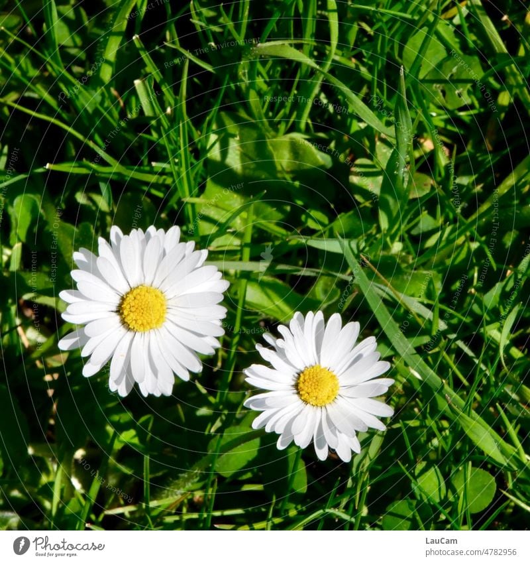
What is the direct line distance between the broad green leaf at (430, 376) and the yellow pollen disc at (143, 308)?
4.5 cm
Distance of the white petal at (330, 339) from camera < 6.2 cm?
no
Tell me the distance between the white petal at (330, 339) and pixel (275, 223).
2.1 cm
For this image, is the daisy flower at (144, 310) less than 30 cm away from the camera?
yes
